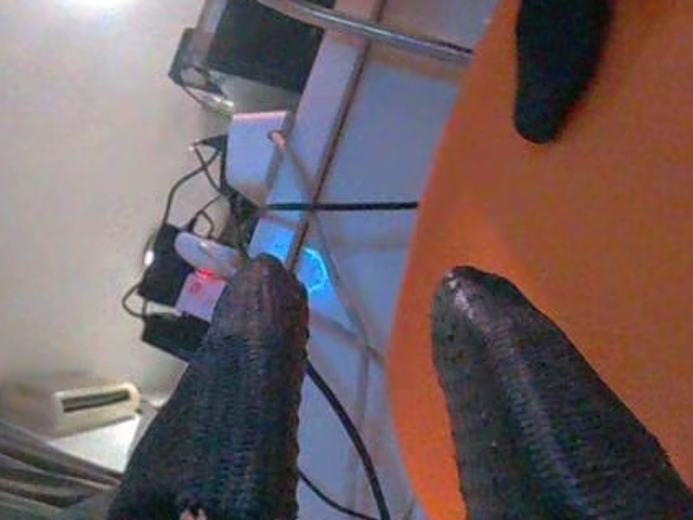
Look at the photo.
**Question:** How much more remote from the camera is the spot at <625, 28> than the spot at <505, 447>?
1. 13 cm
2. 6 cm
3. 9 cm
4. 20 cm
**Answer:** 1

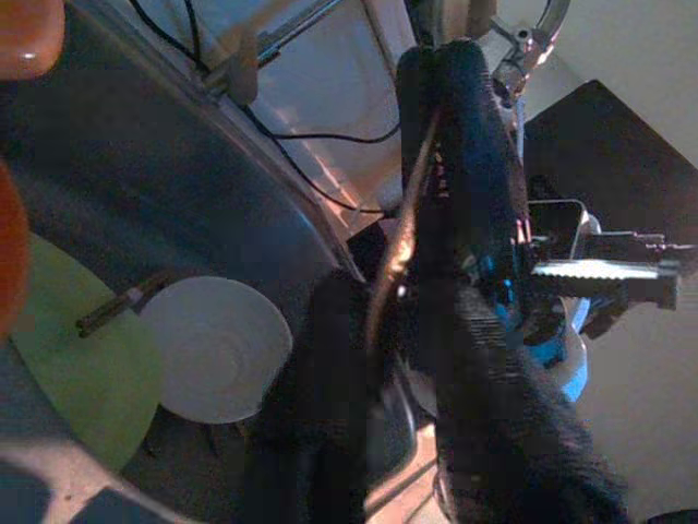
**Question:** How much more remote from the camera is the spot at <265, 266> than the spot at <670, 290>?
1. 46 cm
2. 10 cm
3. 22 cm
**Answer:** 1

